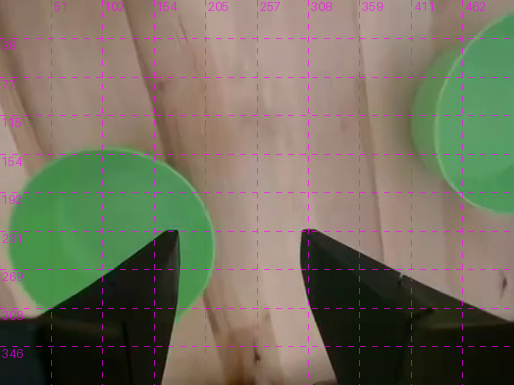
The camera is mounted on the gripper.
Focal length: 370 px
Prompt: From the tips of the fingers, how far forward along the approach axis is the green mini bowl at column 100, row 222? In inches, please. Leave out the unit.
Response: 5.1

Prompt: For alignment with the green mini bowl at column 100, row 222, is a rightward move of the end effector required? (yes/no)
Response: No

